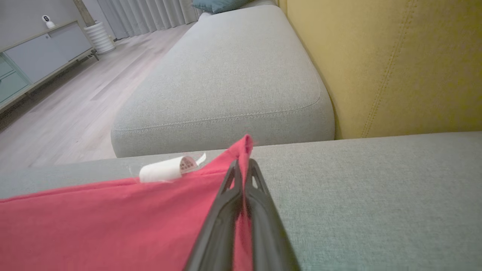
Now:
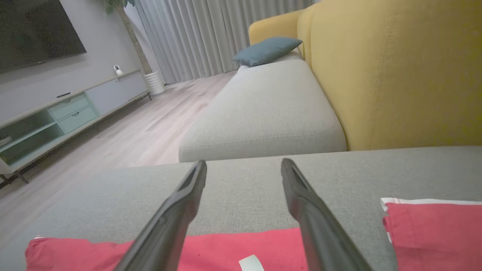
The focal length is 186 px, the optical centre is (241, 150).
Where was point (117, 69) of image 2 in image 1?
[47, 21]
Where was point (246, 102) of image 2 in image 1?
[202, 62]
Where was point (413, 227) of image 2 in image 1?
out of view
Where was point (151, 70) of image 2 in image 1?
[94, 21]
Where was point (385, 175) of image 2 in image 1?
[418, 198]
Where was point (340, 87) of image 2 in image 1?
[331, 40]
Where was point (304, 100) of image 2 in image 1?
[281, 59]
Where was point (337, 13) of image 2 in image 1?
out of view
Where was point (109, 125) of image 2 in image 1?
[47, 94]
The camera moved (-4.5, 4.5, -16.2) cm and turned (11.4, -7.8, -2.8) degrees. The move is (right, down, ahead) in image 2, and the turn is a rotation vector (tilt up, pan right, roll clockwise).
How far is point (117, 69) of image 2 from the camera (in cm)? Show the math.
In image 1: (47, 21)
Lens distortion: too large to triangulate
Depth by eye ≈ 278.9 cm
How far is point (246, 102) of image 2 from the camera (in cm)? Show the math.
In image 1: (202, 62)
Lens distortion: small
Without the rotation = (202, 62) rotated by (-11.4, 7.8, 2.8) degrees = (233, 104)
Parallax in x = 233 - 246 = -13 px
Pixels from centre = 233 - 241 = -8 px
Depth = (focal length · move right - pixels from centre · move ahead) / parallax = (186 · (-4.5) - (-8) · (-16.2)) / (-13) = (-837 - 129.6) / (-13) = -966.6 / (-13) = 74.4 cm
